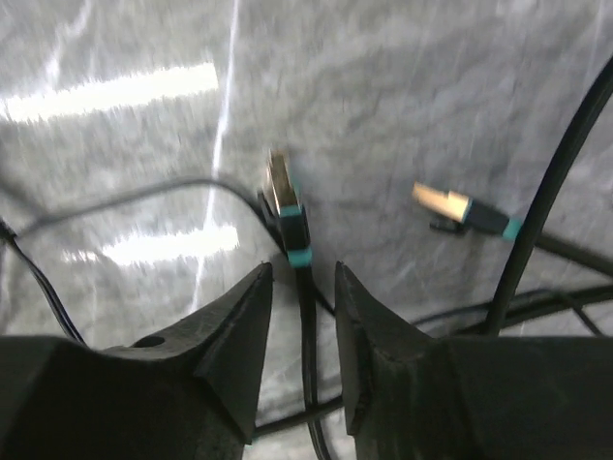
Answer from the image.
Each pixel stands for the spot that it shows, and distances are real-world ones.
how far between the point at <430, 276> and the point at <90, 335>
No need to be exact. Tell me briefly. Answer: Roughly 0.15 metres.
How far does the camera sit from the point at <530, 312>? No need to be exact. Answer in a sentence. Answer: The depth is 0.16 metres.
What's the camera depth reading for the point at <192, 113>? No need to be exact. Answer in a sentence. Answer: It's roughly 0.13 metres from the lens.
